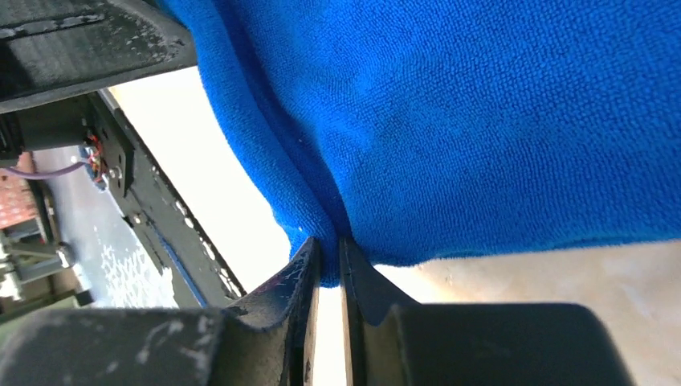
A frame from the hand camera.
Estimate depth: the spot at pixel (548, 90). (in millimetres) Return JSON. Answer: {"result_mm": 91}
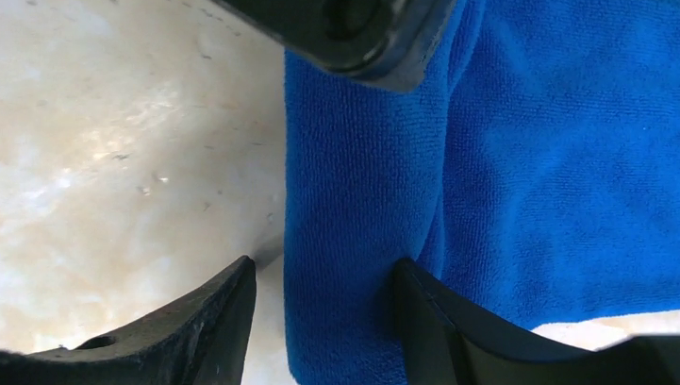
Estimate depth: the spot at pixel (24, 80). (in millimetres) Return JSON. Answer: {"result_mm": 119}
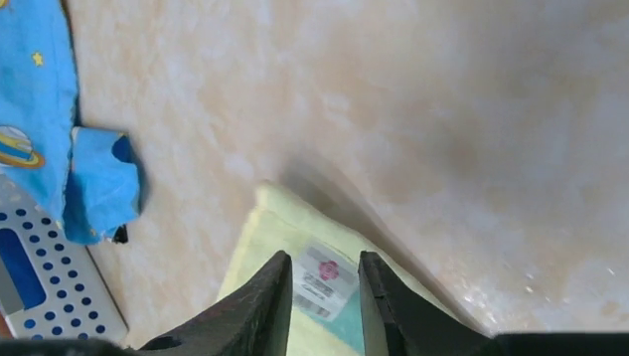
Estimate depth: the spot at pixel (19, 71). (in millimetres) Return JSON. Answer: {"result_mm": 386}
